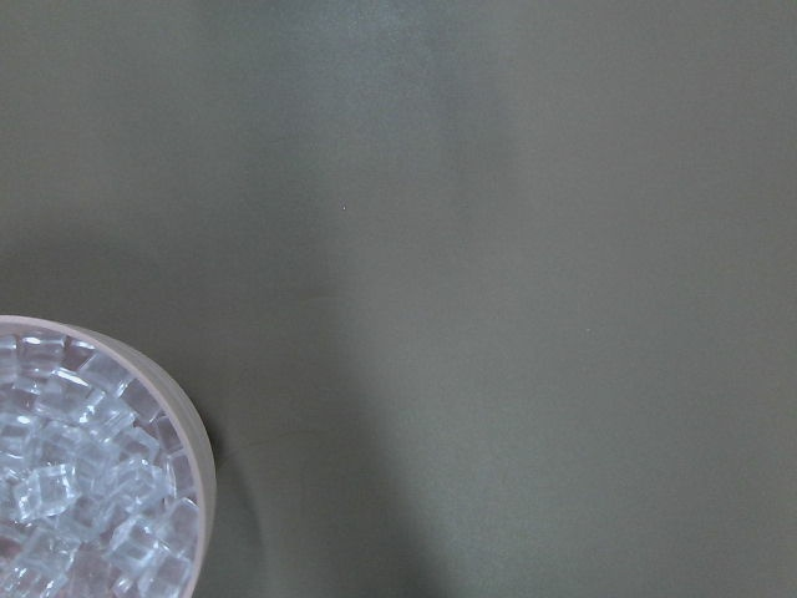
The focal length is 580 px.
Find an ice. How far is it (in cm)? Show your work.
Position in the image: (45, 495)
Edge pixels: (41, 467), (51, 515)
Apparent size = √((51 − 41)² + (515 − 467)²) = 49 px
True size ≈ 2.7 cm
Depth = focal length × true size / apparent size = 580 × 2.7 / 49 = 32.0 cm
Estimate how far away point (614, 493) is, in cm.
37.3
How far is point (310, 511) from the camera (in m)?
0.38
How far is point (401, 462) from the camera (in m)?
0.38
